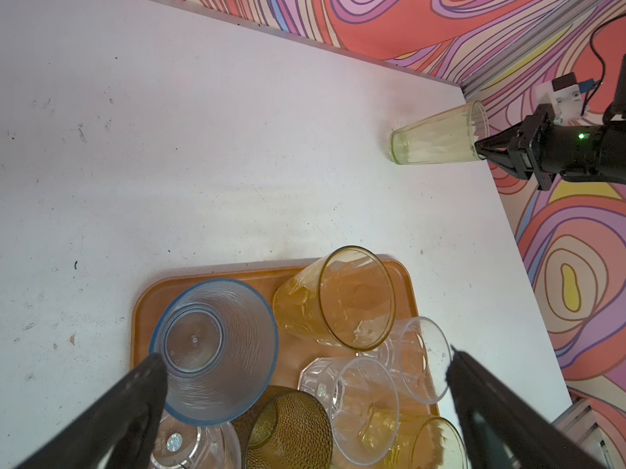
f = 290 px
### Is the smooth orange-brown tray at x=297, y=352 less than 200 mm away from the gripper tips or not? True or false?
false

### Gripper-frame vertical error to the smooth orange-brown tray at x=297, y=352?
219 mm down

